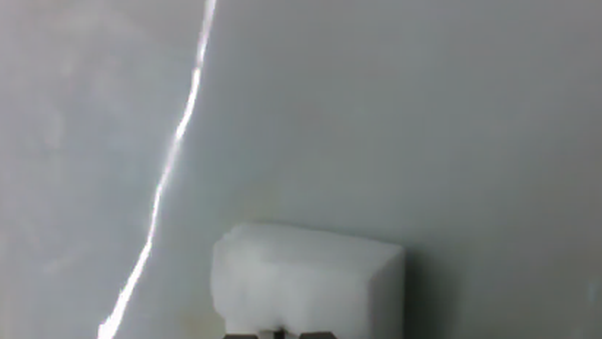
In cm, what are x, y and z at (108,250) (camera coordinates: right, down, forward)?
(-8.5, 3.6, 29.2)

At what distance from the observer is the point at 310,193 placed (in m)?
0.251

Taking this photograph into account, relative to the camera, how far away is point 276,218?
0.847 ft

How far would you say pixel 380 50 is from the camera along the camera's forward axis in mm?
231

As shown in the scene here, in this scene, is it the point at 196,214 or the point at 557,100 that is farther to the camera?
the point at 196,214

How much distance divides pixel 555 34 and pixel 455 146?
48 millimetres

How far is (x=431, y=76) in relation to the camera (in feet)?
0.741

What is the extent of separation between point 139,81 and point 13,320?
142 mm

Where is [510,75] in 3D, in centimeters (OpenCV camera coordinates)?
(6.8, -3.1, 21.6)

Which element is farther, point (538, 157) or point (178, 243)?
point (178, 243)

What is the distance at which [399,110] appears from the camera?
23.2 centimetres

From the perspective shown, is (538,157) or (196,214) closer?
(538,157)

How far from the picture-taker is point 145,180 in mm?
278

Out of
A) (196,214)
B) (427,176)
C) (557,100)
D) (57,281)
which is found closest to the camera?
(557,100)

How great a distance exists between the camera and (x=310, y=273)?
8.97 inches

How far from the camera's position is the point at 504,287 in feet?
0.754

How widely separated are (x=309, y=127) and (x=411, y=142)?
3.9 centimetres

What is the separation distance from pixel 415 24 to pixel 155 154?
0.119 m

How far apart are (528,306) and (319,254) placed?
7.3 cm

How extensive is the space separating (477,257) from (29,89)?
7.98 inches

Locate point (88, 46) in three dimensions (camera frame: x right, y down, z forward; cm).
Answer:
(-9.0, -5.2, 27.6)

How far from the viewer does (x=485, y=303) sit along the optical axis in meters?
0.233

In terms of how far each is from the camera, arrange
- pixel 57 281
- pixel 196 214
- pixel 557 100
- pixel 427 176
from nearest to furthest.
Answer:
pixel 557 100 < pixel 427 176 < pixel 196 214 < pixel 57 281
